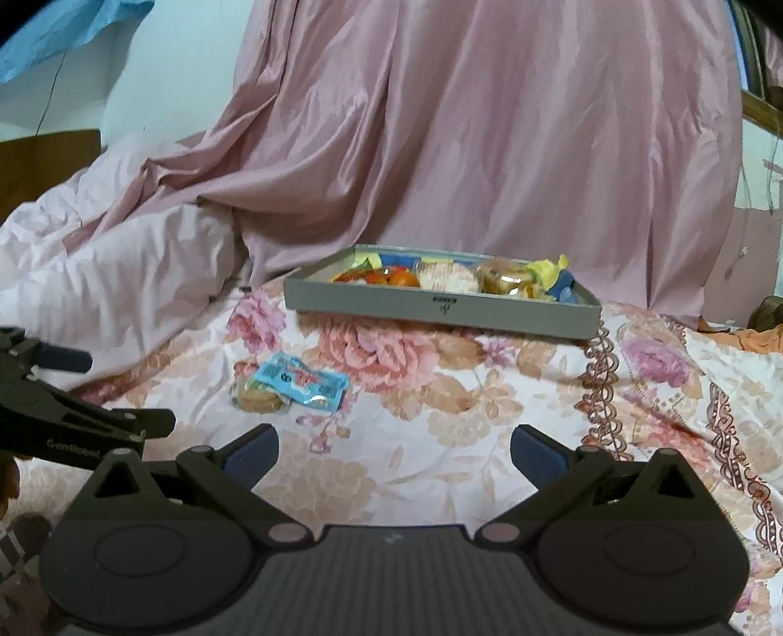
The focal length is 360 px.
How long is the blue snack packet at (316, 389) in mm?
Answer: 90 mm
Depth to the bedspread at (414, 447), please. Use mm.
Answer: 304 mm
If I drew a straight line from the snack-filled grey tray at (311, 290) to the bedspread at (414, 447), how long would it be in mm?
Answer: 198 mm
